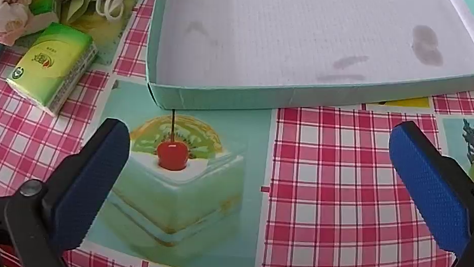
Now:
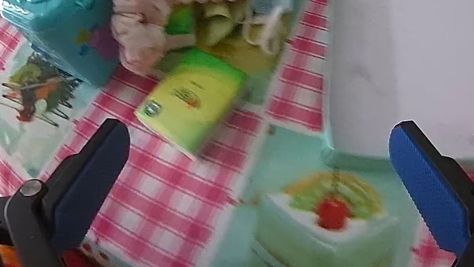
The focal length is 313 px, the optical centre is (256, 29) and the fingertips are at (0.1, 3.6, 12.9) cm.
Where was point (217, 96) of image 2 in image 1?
[65, 56]
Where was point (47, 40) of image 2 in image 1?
out of view
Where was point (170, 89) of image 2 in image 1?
[31, 56]
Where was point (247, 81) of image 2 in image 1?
[94, 44]
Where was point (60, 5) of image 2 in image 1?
out of view
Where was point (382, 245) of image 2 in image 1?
[227, 185]
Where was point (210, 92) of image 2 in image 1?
[60, 53]
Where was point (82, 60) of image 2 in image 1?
out of view
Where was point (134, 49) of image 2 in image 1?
[0, 23]
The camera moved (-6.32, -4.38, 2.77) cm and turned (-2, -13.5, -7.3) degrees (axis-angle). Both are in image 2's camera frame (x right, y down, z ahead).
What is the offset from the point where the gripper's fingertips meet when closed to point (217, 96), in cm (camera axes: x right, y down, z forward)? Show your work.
In image 1: (65, 56)
Lens distortion: large, but it has little effect on this depth
Corrected for the turn = (65, 56) rotated by (2, 13.5, 7.3) degrees = (154, 25)
Disparity in y = 25 - 96 = -71 px
Pixels from centre = 25 - 29 = -4 px
Depth = (focal length * move down - pixels from centre * move ahead) / disparity = (313 * (-4.38) - (-4) * 2.77) / (-71) = (-1370.94 - (-11.08)) / (-71) = -1359.86 / (-71) = 19.2 cm
Right of the camera = (x - centre x) * depth / focal length = (217 - 256) * 19.2 / 313 = -2.4 cm
Down from the camera = (y - centre y) * depth / focal length = (96 - 29) * 19.2 / 313 = 4.1 cm
Offset = (right, down, depth) - fingertips = (-2.4, 4.1, 19.2) - (0.1, 3.6, 12.9) = (-2.5, 0.5, 6.3) cm
If I closed now, would that point be between the fingertips? no
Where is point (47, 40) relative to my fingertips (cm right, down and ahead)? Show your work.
In image 1: out of view, so can't triangulate
Depth ≈ 16.2 cm
Right of the camera ≈ -12.9 cm
Down from the camera ≈ 0.7 cm
Offset = (right, down, depth) - fingertips = (-12.9, 0.7, 16.2) - (0.1, 3.6, 12.9) = (-13.0, -2.9, 3.3) cm
If I closed now, would that point be between the fingertips? no
